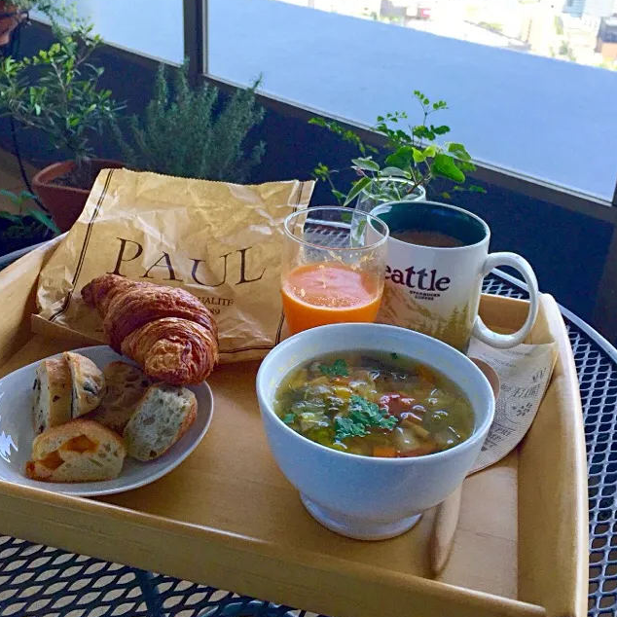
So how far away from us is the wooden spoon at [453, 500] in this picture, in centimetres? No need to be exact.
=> 71 cm.
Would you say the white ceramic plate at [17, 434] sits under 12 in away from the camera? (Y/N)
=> N.
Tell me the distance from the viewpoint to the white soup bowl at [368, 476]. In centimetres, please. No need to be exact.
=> 61 cm.
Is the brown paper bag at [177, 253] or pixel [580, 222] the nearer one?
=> The brown paper bag at [177, 253].
